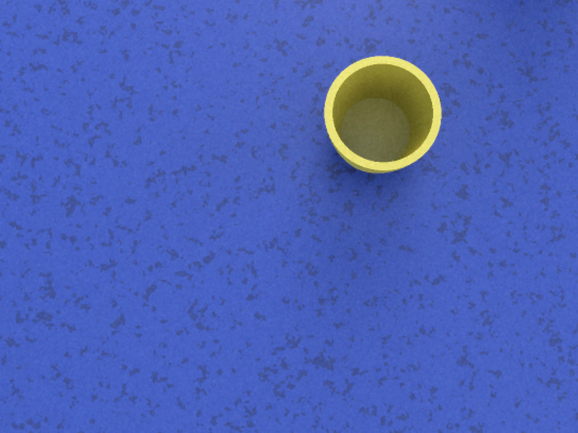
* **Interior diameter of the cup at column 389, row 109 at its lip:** 1.7 inches
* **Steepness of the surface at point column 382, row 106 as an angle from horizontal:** 0 deg
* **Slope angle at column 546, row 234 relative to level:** 0 deg
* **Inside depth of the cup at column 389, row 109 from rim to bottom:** 1.6 inches
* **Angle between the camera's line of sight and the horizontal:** 85 deg
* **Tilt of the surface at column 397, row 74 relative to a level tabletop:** 85 deg
